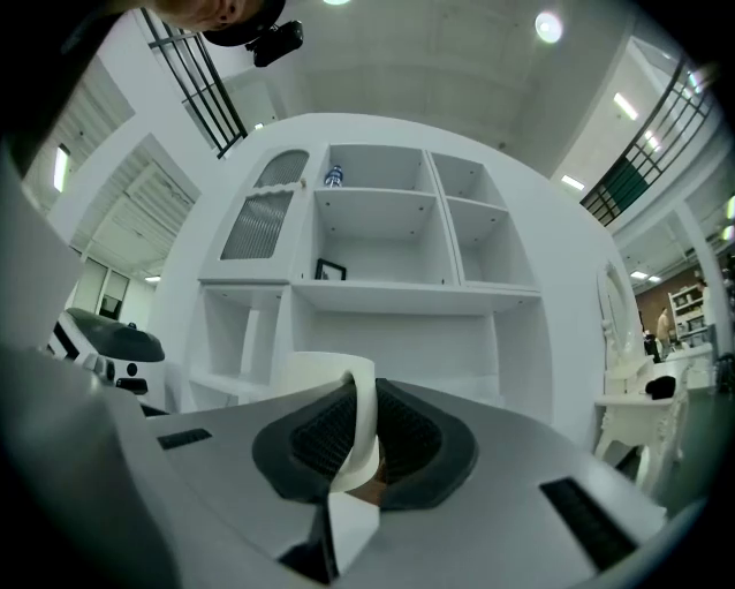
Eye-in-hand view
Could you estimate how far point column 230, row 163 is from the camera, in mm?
Looks like 1233 millimetres.
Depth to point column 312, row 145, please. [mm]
It's roughly 574 millimetres from the lens.
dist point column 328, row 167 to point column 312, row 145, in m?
They're about 0.123 metres apart.
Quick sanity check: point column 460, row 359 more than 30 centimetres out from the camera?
yes
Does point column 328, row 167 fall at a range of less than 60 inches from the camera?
yes
